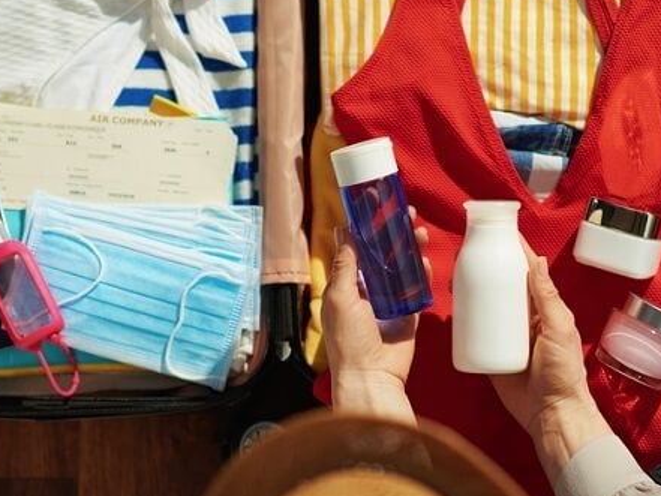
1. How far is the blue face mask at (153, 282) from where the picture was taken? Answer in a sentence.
The blue face mask at (153, 282) sits 1.19 m from the camera.
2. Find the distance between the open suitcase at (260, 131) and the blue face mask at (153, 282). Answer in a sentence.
The 3D distance between the open suitcase at (260, 131) and the blue face mask at (153, 282) comes to 0.13 m.
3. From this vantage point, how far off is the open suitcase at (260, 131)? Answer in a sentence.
The estimated depth of the open suitcase at (260, 131) from the camera is 1.22 m.
